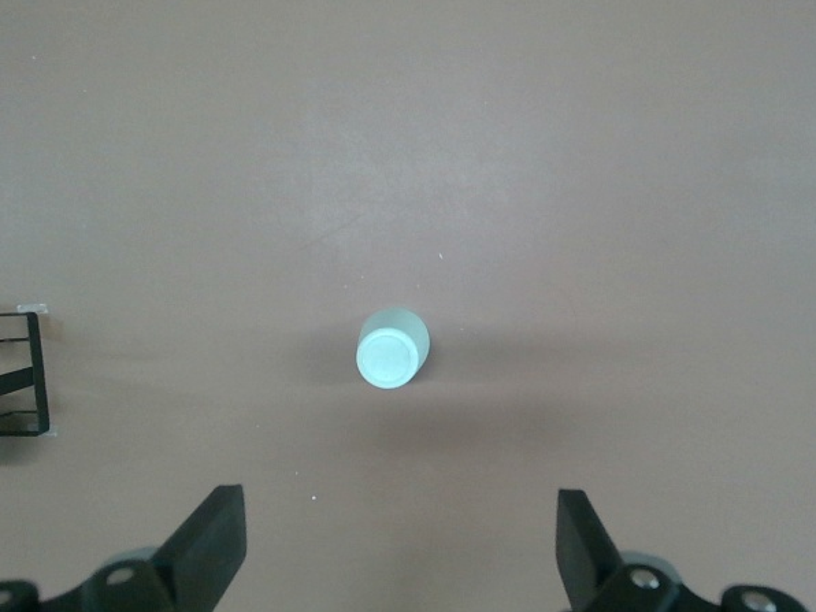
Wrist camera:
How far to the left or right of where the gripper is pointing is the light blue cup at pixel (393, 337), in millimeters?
left by 29 mm

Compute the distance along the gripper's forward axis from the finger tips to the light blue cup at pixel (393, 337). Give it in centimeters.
31.7 cm

